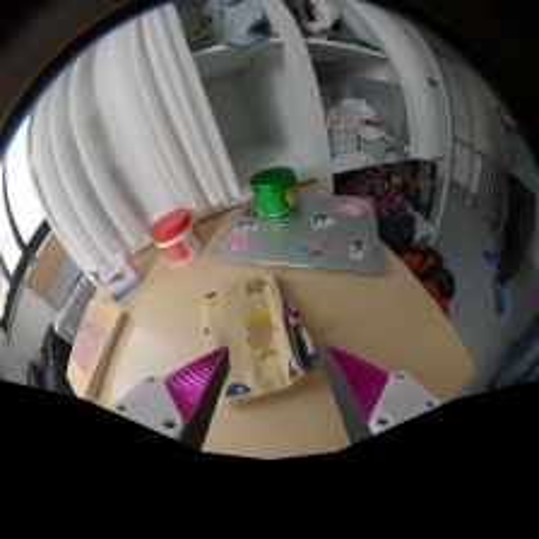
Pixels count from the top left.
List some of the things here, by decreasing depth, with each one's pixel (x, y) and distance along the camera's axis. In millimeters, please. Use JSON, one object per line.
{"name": "white shelf", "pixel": [422, 229], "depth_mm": 949}
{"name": "red and black bag", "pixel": [427, 265], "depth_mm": 889}
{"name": "colorful patterned bag", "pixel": [391, 205], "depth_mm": 689}
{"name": "white shelf", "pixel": [251, 157], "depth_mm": 675}
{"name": "white shelf", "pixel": [354, 160], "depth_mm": 531}
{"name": "clear plastic bag", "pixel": [364, 111], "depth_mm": 469}
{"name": "white jar with red lid", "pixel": [174, 234], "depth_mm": 379}
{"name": "green plastic jar", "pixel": [275, 193], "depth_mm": 371}
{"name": "silver laptop", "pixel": [330, 232], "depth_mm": 364}
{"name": "yellow fabric pouch", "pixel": [263, 335], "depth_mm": 260}

